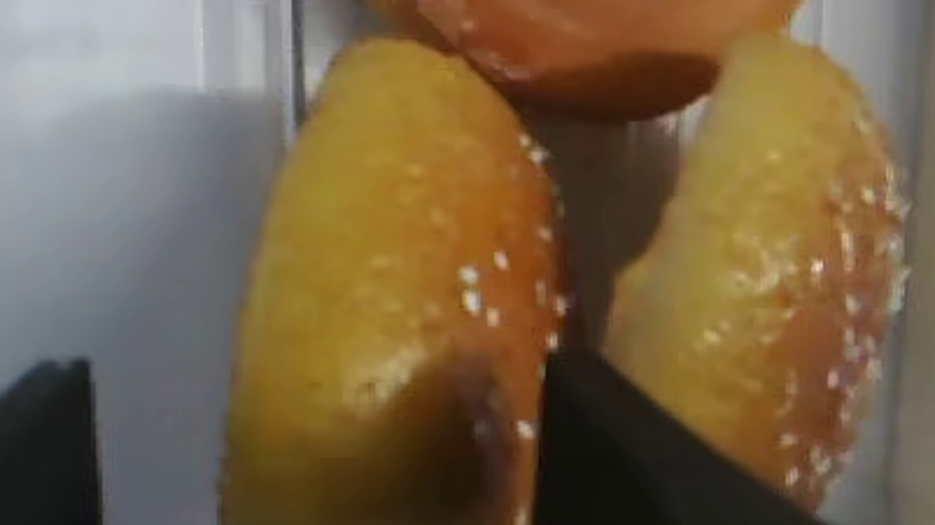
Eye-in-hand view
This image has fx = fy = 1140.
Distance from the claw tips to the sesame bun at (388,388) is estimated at 0.5 in.
